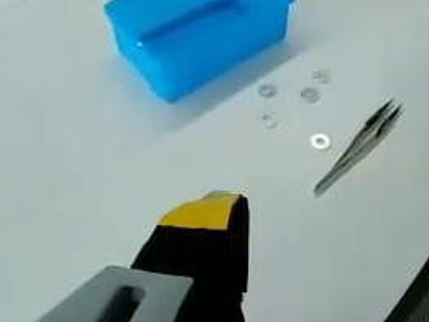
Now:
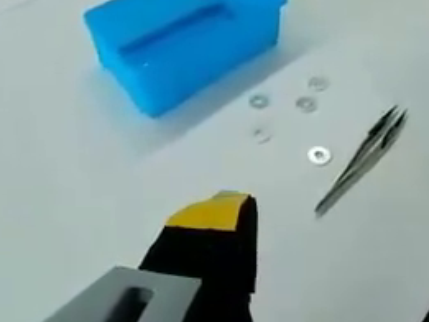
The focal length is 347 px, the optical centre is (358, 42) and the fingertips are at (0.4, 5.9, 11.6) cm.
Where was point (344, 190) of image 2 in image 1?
[341, 173]
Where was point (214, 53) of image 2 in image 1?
[227, 45]
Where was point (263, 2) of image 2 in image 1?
out of view
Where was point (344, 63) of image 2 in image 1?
[347, 57]
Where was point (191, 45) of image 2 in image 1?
[206, 38]
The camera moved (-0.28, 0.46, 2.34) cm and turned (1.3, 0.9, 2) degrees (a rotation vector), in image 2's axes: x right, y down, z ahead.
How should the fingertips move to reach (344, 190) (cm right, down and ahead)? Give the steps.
Same point in image 1: (341, 173)
Lens distortion: too large to triangulate
Estimated depth ≈ 21.5 cm
Right of the camera ≈ -0.9 cm
Down from the camera ≈ 9.9 cm
Offset = (right, down, depth) - fingertips = (-0.9, 9.9, 21.5) - (0.4, 5.9, 11.6) = (-1.3, 4.0, 9.9) cm
Would closing now pinch that exact spot? no
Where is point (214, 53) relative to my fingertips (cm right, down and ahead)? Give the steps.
Same point in image 1: (227, 45)
Lens distortion: too large to triangulate
Estimated depth ≈ 26.6 cm
Right of the camera ≈ -11.7 cm
Down from the camera ≈ 0.9 cm
Offset = (right, down, depth) - fingertips = (-11.7, 0.9, 26.6) - (0.4, 5.9, 11.6) = (-12.1, -5.0, 15.0) cm
Would closing now pinch that exact spot? no
